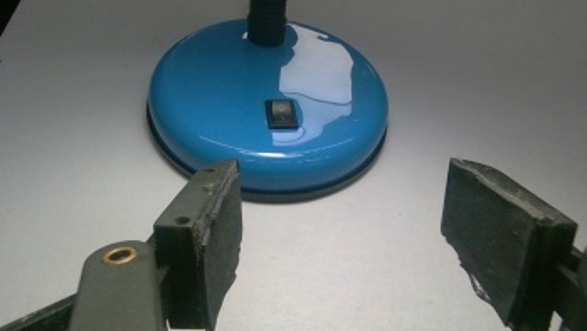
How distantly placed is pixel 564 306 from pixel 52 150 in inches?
8.58

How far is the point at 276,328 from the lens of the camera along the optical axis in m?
0.14

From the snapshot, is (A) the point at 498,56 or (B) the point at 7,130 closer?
(B) the point at 7,130

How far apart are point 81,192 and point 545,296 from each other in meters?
0.19

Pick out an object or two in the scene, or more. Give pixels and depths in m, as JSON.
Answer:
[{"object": "small black rocker switch", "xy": [281, 115], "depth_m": 0.189}]

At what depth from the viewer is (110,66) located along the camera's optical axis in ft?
0.79

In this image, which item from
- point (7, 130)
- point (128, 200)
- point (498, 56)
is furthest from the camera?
point (498, 56)

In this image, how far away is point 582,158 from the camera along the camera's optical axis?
0.750 ft

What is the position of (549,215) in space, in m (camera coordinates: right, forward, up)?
(0.048, 0.066, -0.010)

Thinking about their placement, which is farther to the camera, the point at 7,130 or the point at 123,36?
the point at 123,36

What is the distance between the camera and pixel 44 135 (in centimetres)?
19.8

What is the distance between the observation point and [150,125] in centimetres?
20.3

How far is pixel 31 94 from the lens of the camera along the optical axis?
0.22 meters

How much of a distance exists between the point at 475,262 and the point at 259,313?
0.09 m

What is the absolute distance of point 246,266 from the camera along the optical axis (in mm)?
160

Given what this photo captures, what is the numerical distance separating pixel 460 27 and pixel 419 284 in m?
0.26

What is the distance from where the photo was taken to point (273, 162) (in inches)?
6.91

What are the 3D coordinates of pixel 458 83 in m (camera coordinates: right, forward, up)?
(0.123, 0.271, 0.061)
